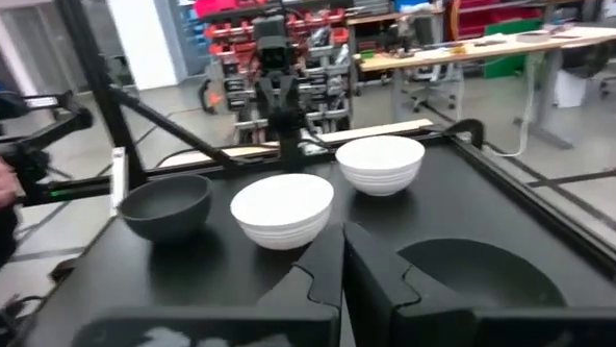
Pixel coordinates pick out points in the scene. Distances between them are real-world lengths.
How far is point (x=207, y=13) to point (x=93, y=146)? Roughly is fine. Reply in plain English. A string stretched from point (x=207, y=13) to point (x=93, y=146) would measure 202 cm.
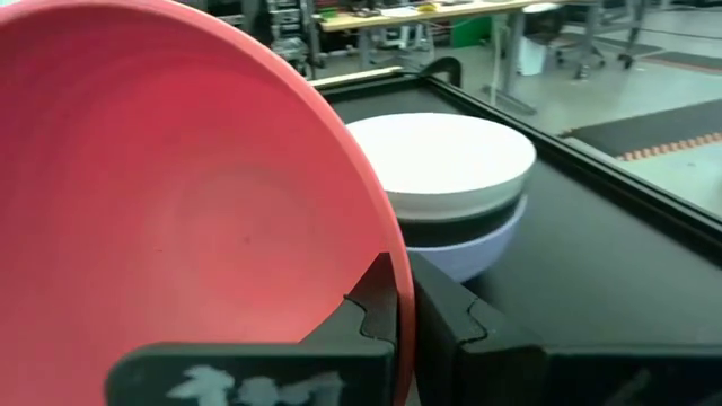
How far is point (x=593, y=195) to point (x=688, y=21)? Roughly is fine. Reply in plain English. A string stretched from point (x=593, y=195) to point (x=688, y=21) would measure 470 cm.
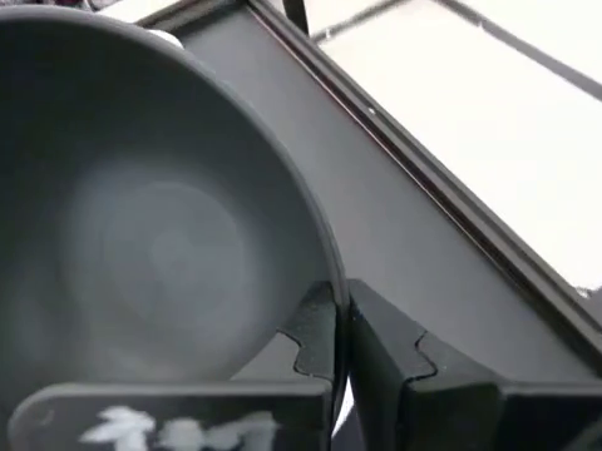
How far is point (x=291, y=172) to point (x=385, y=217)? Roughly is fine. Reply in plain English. A string stretched from point (x=291, y=172) to point (x=385, y=217) would measure 27 cm.
